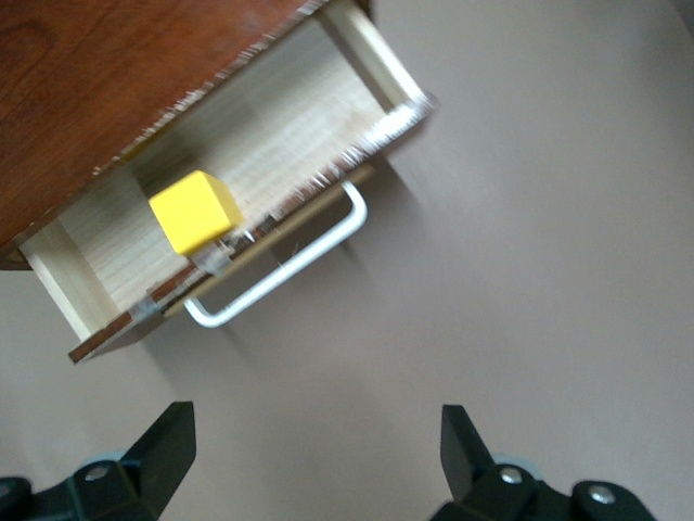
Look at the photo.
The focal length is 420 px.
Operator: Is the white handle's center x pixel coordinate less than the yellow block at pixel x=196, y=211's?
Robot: no
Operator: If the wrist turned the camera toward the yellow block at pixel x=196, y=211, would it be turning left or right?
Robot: left
